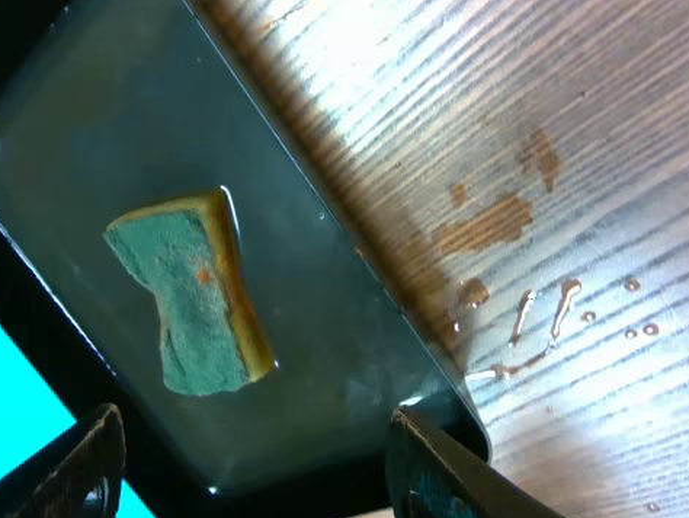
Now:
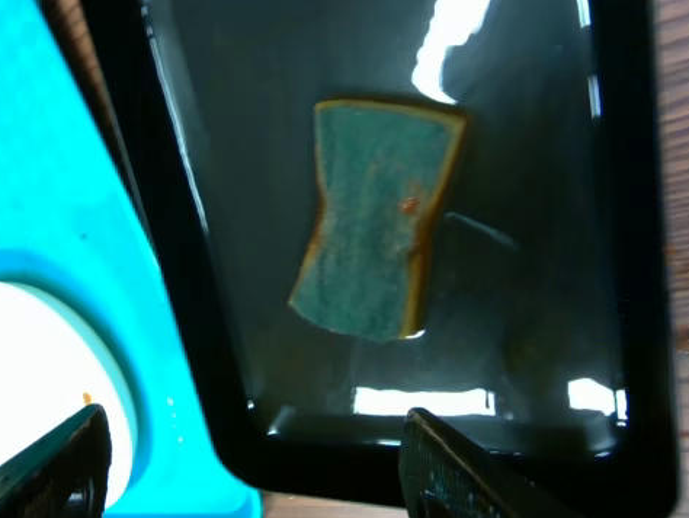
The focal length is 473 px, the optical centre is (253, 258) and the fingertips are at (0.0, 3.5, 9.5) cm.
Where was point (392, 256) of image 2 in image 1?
[214, 318]
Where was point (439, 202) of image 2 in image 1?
[231, 263]
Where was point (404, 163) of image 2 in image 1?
[179, 248]
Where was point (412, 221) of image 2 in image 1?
[214, 286]
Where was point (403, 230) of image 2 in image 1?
[212, 295]
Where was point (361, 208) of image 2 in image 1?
[166, 294]
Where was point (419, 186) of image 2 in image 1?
[200, 260]
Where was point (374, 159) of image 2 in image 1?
[156, 253]
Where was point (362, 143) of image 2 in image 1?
[144, 244]
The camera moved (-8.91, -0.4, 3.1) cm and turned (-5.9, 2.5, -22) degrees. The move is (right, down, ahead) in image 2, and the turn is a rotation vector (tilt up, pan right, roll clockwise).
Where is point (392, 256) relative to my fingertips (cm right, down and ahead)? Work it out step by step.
In image 1: (214, 318)
Lens distortion: small
Without the rotation = (214, 318) rotated by (5.9, -2.5, 22) degrees = (183, 248)
Shift in x = 183 - 392 = -209 px
Pixels from centre = 183 - 253 = -70 px
Depth = (focal length * move right - pixels from centre * move ahead) / shift = (473 * (-8.91) - (-70) * 3.1) / (-209) = (-4214.43 - (-217)) / (-209) = -3997.43 / (-209) = 19.1 cm
Right of the camera = (x - centre x) * depth / focal length = (392 - 253) * 19.1 / 473 = 5.6 cm
Down from the camera = (y - centre y) * depth / focal length = (256 - 258) * 19.1 / 473 = -0.1 cm
Offset = (right, down, depth) - fingertips = (5.6, -0.1, 19.1) - (0.0, 3.5, 9.5) = (5.6, -3.6, 9.6) cm
Between the fingers? no
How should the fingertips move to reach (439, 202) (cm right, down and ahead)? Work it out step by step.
In image 1: (231, 263)
Lens distortion: small
Without the rotation = (231, 263) rotated by (5.9, -2.5, 22) degrees = (220, 203)
Shift in x = 220 - 439 = -219 px
Pixels from centre = 220 - 253 = -33 px
Depth = (focal length * move right - pixels from centre * move ahead) / shift = (473 * (-8.91) - (-33) * 3.1) / (-219) = (-4214.43 - (-102.3)) / (-219) = -4112.13 / (-219) = 18.8 cm
Right of the camera = (x - centre x) * depth / focal length = (439 - 253) * 18.8 / 473 = 7.4 cm
Down from the camera = (y - centre y) * depth / focal length = (202 - 258) * 18.8 / 473 = -2.2 cm
Offset = (right, down, depth) - fingertips = (7.4, -2.2, 18.8) - (0.0, 3.5, 9.5) = (7.4, -5.7, 9.3) cm
Between the fingers? no
